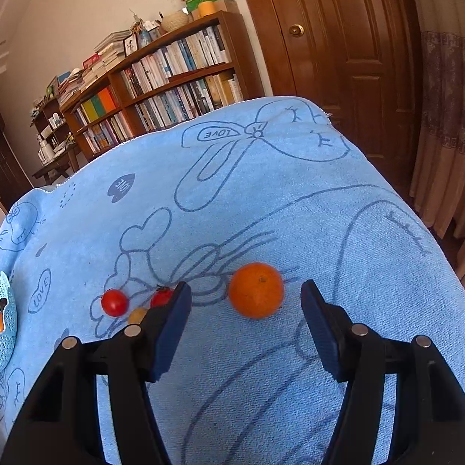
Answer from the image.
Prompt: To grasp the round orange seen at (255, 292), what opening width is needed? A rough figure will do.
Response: It measures about 4 cm.

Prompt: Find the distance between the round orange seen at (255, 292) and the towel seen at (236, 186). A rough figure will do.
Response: Estimated: 15 cm.

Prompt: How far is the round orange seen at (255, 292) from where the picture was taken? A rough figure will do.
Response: Maybe 14 cm.

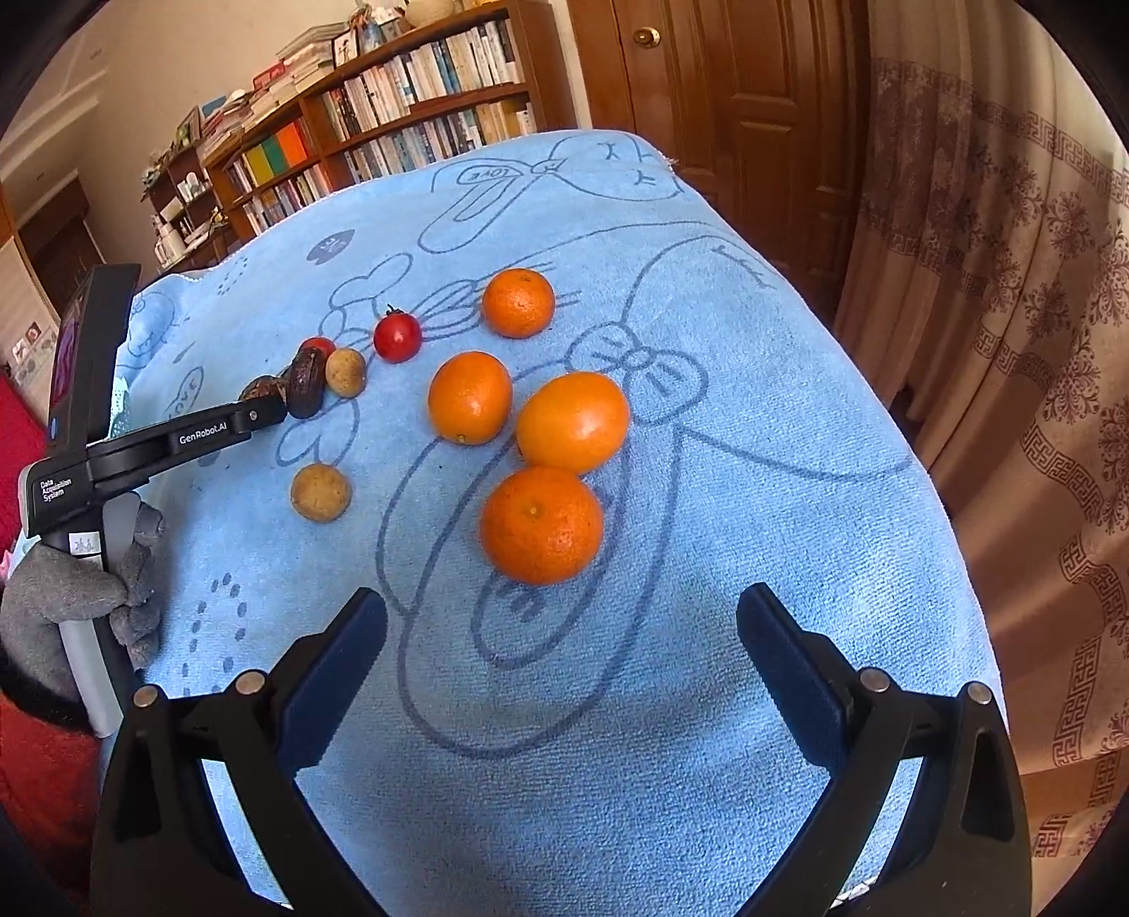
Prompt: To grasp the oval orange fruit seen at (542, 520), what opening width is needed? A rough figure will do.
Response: It measures about 4 cm.

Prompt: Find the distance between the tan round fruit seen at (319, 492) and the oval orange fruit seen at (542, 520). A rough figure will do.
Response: Estimated: 11 cm.

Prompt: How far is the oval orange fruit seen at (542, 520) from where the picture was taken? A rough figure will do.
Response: Maybe 13 cm.

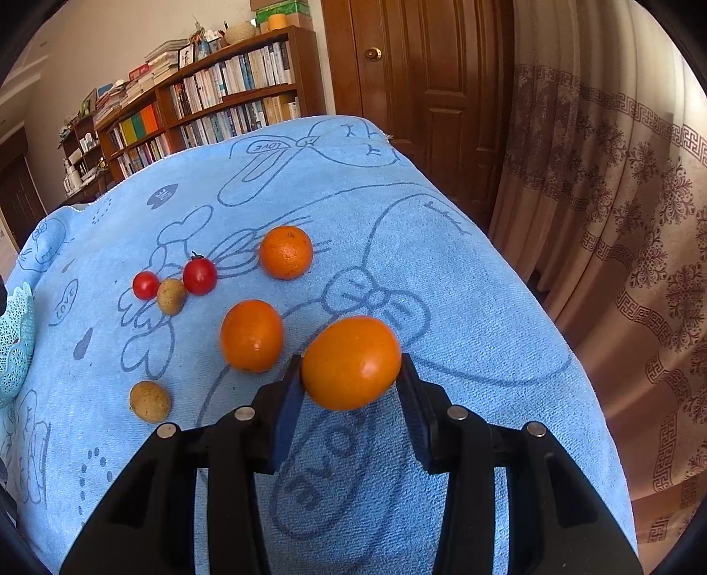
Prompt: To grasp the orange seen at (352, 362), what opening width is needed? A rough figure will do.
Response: It measures about 4 cm.

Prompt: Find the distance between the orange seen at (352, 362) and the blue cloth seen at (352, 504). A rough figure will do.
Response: Estimated: 7 cm.

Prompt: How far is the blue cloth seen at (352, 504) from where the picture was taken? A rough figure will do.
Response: Maybe 9 cm.

